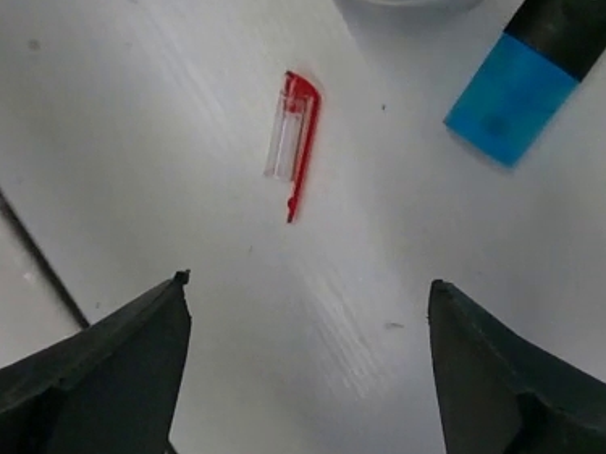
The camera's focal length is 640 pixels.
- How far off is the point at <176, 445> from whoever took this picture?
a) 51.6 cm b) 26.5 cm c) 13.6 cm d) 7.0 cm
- b)
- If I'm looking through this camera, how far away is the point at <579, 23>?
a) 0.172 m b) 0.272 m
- a)
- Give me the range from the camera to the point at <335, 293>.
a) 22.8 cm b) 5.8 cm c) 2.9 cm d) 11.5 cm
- a)
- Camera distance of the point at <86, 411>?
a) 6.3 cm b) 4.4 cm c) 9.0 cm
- c)
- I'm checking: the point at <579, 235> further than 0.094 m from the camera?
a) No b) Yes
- b)
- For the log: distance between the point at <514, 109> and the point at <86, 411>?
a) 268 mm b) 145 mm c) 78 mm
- b)
